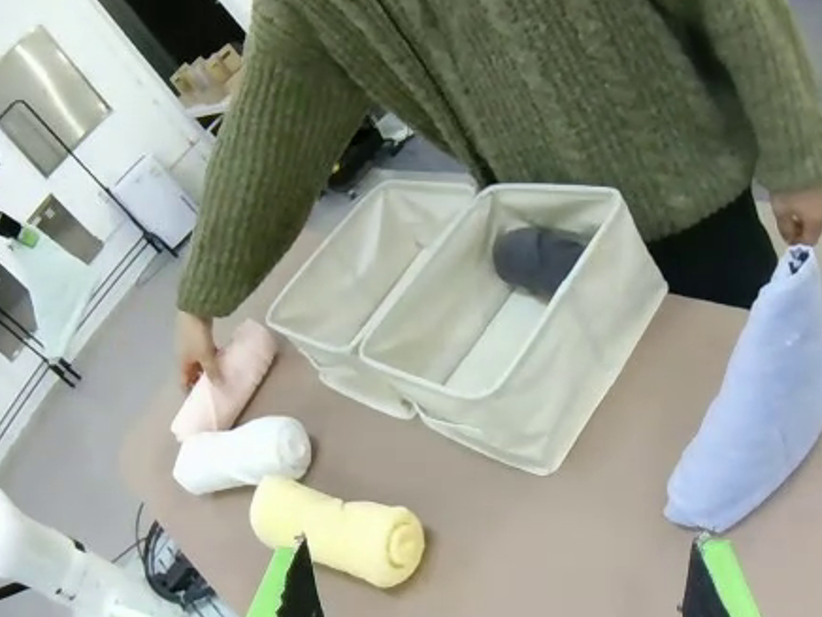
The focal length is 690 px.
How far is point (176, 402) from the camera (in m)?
1.170
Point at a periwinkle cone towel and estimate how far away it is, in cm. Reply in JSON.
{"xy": [755, 402], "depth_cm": 52.7}
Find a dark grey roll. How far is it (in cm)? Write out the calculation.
Location: (542, 251)
Edge pixels: (522, 288), (547, 227)
Apparent span = sqrt((547 - 522)^2 + (288 - 227)^2) = 66 px
Physical span: about 8.1 cm
Depth = focal length * physical span / apparent span = 690 * 8.1 / 66 = 84.7 cm
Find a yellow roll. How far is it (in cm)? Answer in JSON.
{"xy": [338, 533], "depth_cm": 69.7}
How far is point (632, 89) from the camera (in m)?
0.669
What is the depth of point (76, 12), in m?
3.479
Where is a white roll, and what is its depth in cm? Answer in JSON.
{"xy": [244, 455], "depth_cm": 85.1}
